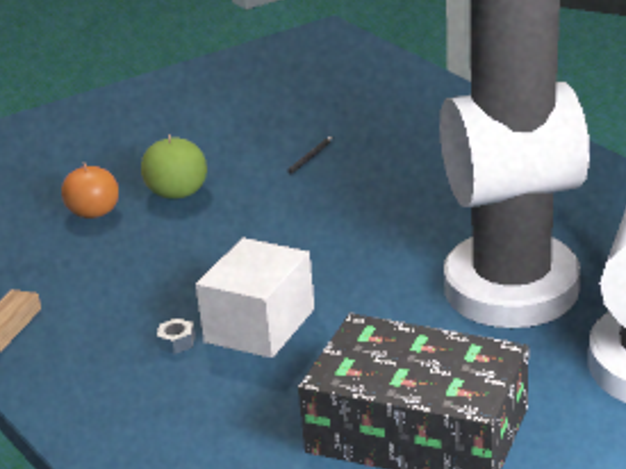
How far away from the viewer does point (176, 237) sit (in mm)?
1486

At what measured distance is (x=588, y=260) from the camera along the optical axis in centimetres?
138.1

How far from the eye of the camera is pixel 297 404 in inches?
47.94

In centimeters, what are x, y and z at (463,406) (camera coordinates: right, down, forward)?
(12.6, 14.6, 107.4)

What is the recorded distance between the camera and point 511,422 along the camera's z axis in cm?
111.9

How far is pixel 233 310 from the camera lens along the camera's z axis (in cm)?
127.1

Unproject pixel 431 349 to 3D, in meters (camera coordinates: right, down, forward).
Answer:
(0.105, 0.104, 1.145)

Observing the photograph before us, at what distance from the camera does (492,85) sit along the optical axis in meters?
1.177

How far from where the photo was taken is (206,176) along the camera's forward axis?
1.556 meters

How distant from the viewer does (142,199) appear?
5.137ft

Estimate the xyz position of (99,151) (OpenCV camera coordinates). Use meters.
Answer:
(-0.262, -0.104, 1.675)

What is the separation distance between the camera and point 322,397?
111.3cm
